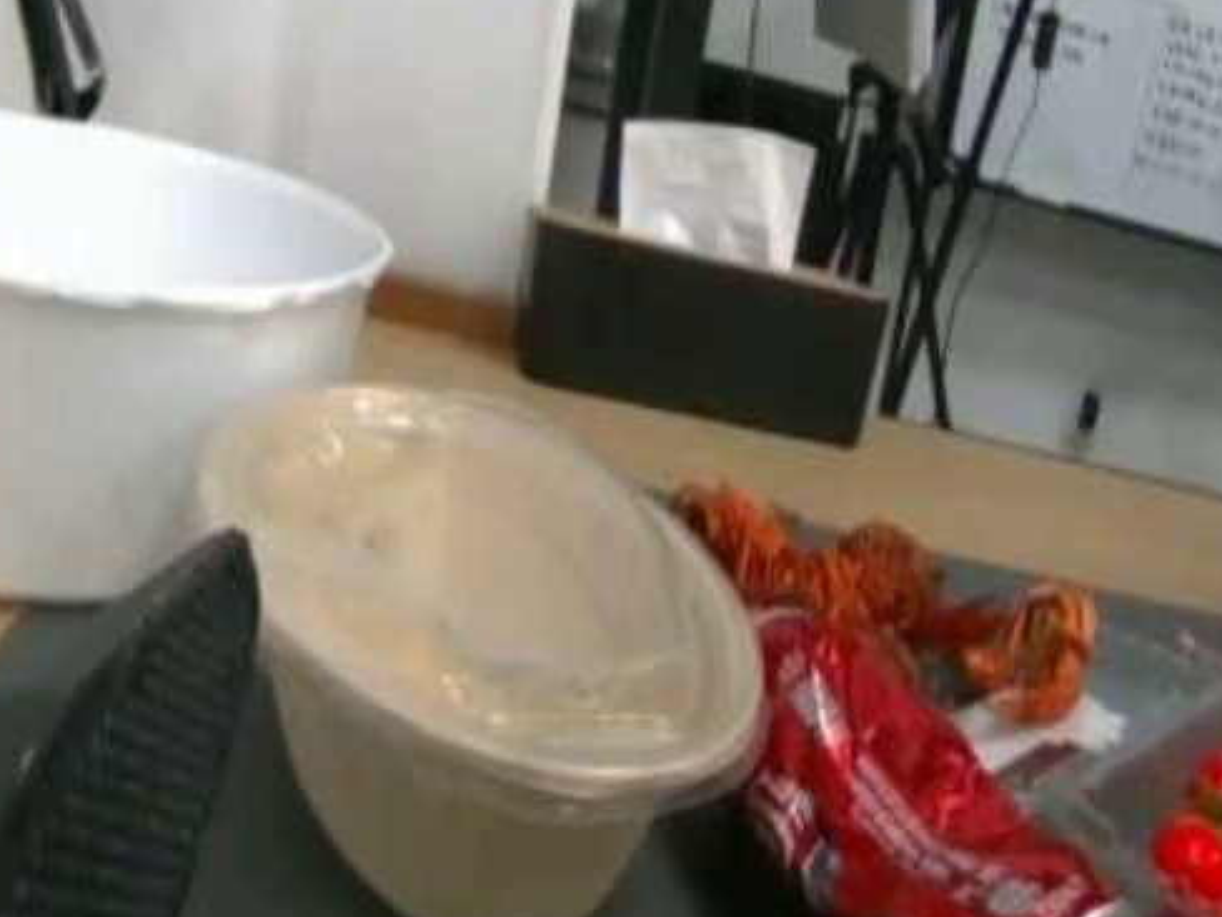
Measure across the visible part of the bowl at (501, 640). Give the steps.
True size ~ 16.8 cm
Edge pixels: (415, 391), (595, 910)
Size in pixels = sqrt((595 - 415)**2 + (910 - 391)**2) = 549 px
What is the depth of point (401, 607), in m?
0.30
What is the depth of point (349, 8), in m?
0.78
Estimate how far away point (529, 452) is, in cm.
42.2
